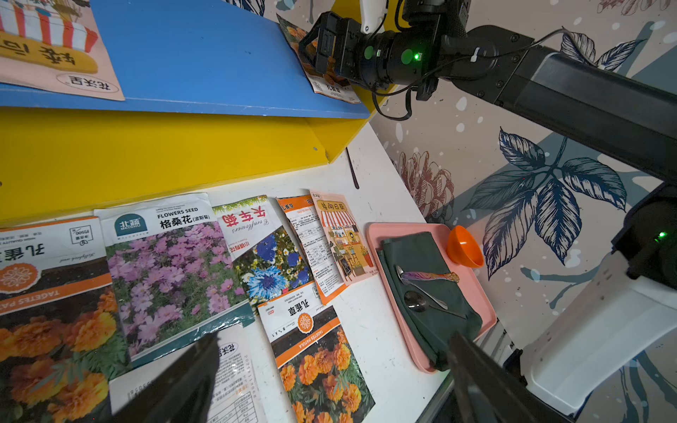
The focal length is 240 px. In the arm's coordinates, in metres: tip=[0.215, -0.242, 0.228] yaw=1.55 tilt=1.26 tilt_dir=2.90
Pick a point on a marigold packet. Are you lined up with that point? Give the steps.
Marigold packet: at (314, 348)
Spot straight below the gripper: (204, 393)
Gap right in the image ≈ 0.120 m
Gap up in the image ≈ 0.052 m
Image right, in the arm's axes = (cos(yaw), sin(yaw)) = (cos(1.55), sin(1.55)) = (0.021, 1.000)
Image up, in the arm's axes = (-sin(yaw), cos(yaw)) = (-1.000, 0.021)
Move = gap right · image right + gap up · image up = 0.120 · (0.021, 1.000) + 0.052 · (-1.000, 0.021) = (-0.049, 0.121) m
Target = tip + move = (0.215, -0.242) + (-0.049, 0.121) = (0.166, -0.121) m
Length of the move = √((-0.049)² + 0.121²) = 0.131 m
Lined up (within 0.02 m)? 0.131 ≥ 0.02, so no
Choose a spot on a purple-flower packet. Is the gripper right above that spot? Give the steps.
Purple-flower packet: at (164, 263)
Spot straight below the gripper: (204, 393)
Gap right in the image ≈ -0.078 m
Gap up in the image ≈ 0.103 m
Image right, in the arm's axes = (cos(yaw), sin(yaw)) = (cos(1.55), sin(1.55)) = (0.021, 1.000)
Image up, in the arm's axes = (-sin(yaw), cos(yaw)) = (-1.000, 0.021)
Move = gap right · image right + gap up · image up = -0.078 · (0.021, 1.000) + 0.103 · (-1.000, 0.021) = (-0.105, -0.076) m
Target = tip + move = (0.215, -0.242) + (-0.105, -0.076) = (0.110, -0.318) m
Length of the move = √((-0.105)² + (-0.076)²) = 0.130 m
Lined up (within 0.02 m)? 0.130 ≥ 0.02, so no
